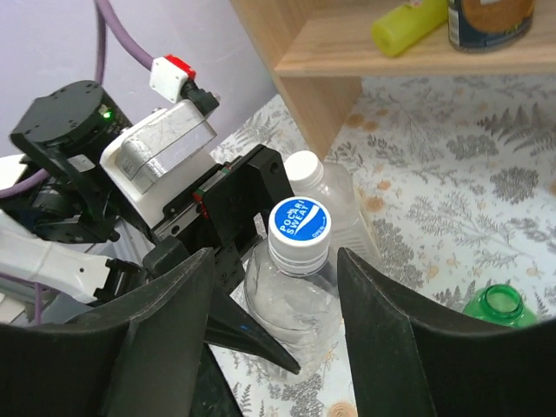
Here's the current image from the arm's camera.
**Does the direction the gripper faces take it within 0.03 m of the slim bottle at (x=292, y=297)?**
no

**What is the projected distance from the fingertips to the yellow tube along the approach direction? I need it in meters. Leave out the unit.**
0.31

**How big is the sideways gap from the hand to the white cap at (x=300, y=223), and which way? I need it in meters. Leave out the unit. Use signs: + is right.**
0.01

**How far do the fingertips need to slide left or right to match up with the yellow tube? I need it in meters. Leave out the unit. Count right as positive.**
0.14

